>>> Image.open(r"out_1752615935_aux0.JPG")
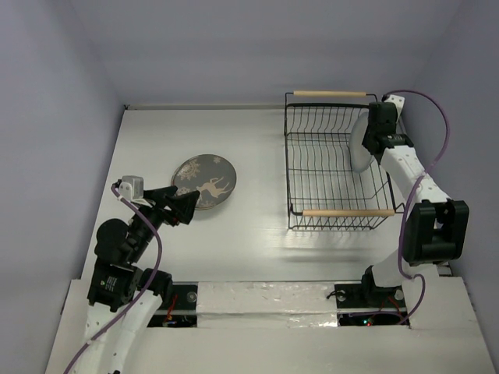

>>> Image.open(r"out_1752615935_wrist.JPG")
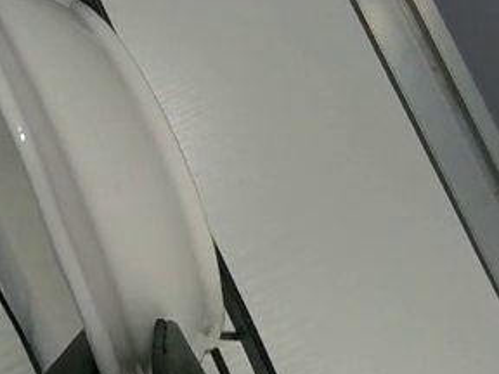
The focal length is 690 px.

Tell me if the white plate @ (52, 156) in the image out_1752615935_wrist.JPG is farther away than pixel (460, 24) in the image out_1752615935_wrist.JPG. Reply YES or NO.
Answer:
NO
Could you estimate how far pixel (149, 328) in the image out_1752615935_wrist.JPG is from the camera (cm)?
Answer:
Somewhere near 12.8 centimeters.
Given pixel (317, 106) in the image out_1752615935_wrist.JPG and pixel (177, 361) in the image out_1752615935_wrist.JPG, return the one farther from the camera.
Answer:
My answer is pixel (317, 106) in the image out_1752615935_wrist.JPG.
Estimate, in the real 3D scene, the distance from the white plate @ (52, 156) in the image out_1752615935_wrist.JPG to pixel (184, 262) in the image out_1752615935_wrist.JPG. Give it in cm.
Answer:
The distance is about 4.3 centimeters.
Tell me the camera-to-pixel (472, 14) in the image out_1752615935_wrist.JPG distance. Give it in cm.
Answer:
About 38.2 centimeters.
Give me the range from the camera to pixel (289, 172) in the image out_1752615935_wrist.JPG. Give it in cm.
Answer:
Around 34.2 centimeters.
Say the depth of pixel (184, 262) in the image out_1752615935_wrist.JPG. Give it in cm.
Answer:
Roughly 14.4 centimeters from the viewpoint.
